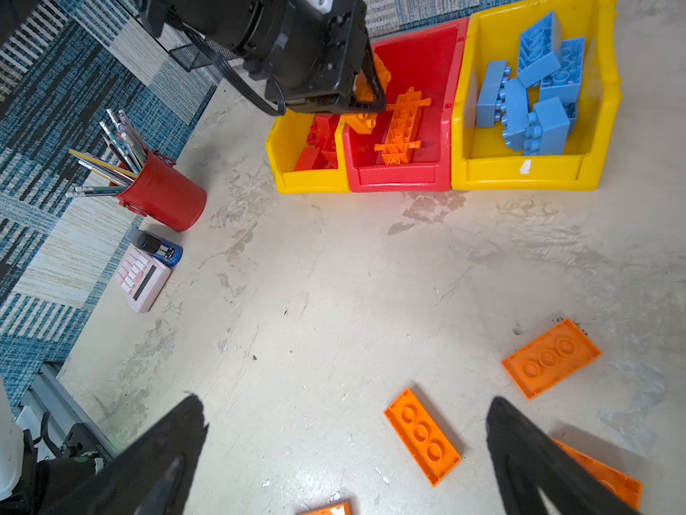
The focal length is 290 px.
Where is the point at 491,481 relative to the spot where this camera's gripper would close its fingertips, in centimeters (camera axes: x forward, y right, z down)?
(13.5, 11.7, 11.7)

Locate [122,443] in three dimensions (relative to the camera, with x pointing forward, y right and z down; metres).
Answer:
(0.411, -0.311, 0.245)

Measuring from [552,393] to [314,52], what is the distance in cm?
31.6

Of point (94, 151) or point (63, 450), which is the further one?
point (94, 151)

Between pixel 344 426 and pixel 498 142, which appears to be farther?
pixel 498 142

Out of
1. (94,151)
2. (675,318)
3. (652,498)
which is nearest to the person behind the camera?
(652,498)

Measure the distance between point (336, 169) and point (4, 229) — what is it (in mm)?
611

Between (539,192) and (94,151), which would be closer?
(539,192)

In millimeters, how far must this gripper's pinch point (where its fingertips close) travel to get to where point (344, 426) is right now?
226

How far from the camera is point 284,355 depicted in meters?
0.353

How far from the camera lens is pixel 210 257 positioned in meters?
0.485

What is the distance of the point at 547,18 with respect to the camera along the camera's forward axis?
0.945 ft

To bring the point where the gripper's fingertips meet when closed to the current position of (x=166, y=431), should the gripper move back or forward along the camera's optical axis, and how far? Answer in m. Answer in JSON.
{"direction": "back", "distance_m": 0.017}

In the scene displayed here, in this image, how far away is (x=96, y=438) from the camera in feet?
1.439

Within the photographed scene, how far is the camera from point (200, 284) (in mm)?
470

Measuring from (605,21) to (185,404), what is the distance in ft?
1.288

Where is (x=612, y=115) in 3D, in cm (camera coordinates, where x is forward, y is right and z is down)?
(22.2, 20.9, -10.2)

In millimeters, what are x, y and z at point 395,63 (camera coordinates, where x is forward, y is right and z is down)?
(382, 69, -241)

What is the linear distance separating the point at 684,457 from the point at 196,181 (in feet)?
2.366

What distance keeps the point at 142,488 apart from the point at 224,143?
2.093 ft

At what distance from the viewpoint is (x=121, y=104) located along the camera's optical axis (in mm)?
622

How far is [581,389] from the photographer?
227 mm

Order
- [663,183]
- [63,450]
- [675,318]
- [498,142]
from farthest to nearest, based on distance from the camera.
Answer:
[63,450], [498,142], [663,183], [675,318]

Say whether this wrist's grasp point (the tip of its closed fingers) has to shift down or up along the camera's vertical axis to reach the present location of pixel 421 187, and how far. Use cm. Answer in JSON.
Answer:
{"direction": "up", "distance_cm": 12.3}

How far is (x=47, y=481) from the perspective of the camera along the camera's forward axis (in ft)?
1.140

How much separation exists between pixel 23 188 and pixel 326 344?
625 mm

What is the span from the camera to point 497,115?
0.328m
